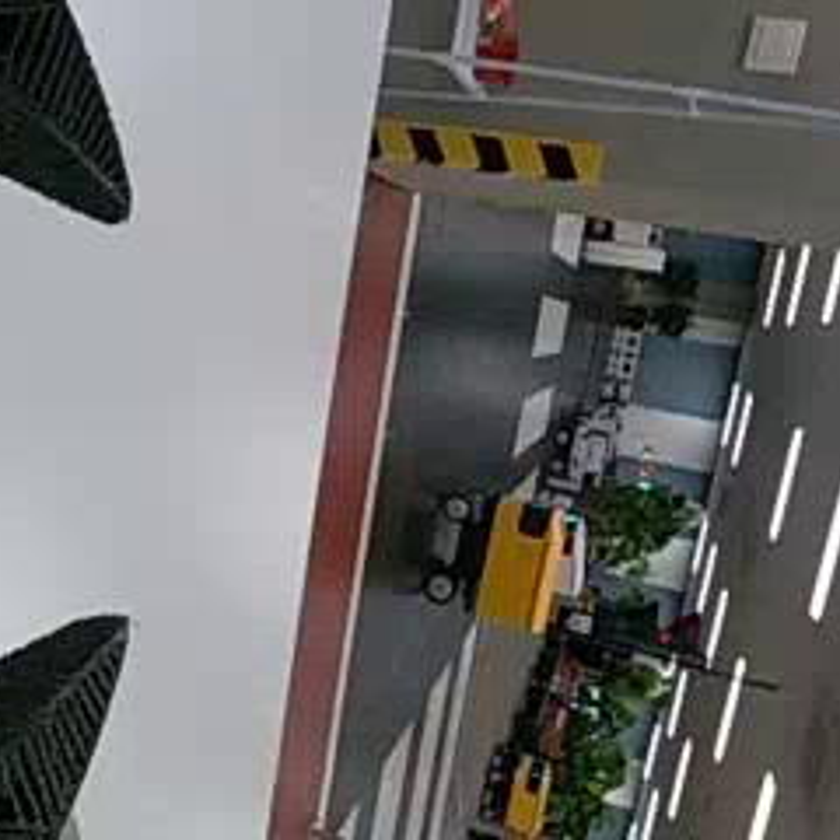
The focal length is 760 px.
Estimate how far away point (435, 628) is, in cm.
525.6
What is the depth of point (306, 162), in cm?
48.4
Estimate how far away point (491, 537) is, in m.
4.402
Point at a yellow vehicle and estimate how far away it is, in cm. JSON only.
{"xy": [530, 526], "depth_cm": 434.3}
